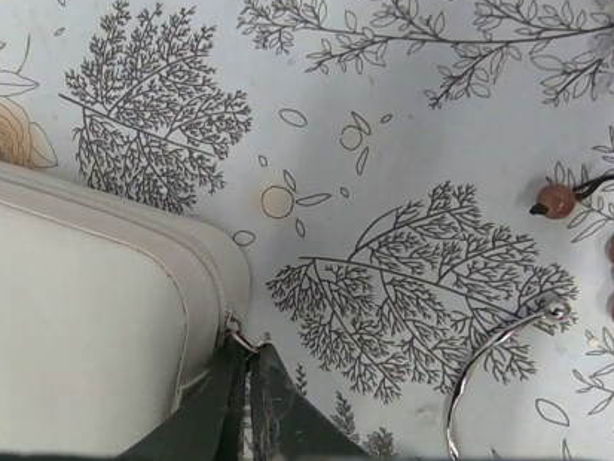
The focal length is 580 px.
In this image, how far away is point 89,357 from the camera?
4.61 inches

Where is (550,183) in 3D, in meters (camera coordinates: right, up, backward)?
(0.056, 0.010, -0.140)

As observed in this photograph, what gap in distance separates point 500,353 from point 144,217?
9.4 cm

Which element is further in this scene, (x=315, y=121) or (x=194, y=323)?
(x=315, y=121)

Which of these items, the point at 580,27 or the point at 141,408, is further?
the point at 580,27

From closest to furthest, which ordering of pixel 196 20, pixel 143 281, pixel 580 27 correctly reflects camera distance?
pixel 143 281 < pixel 580 27 < pixel 196 20

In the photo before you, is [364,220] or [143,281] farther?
[364,220]

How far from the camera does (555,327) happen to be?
14.6cm

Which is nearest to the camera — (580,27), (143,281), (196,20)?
(143,281)

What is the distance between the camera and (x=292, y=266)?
160 millimetres

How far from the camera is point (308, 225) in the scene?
0.158 metres

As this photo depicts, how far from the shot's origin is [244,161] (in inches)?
6.36

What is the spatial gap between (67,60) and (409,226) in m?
0.111

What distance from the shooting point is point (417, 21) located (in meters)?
0.150

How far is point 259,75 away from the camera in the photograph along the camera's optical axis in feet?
0.523

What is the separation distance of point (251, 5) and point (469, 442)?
12.8cm

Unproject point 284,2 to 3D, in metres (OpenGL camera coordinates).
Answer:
(-0.006, 0.059, -0.157)

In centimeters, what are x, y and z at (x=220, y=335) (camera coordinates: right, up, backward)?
(-2.0, -2.4, -13.3)

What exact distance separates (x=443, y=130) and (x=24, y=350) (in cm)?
11.2

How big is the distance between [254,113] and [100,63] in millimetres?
50

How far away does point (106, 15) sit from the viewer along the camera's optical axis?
0.554ft

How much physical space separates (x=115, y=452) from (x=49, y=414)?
17mm

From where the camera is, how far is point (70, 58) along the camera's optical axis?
0.172m
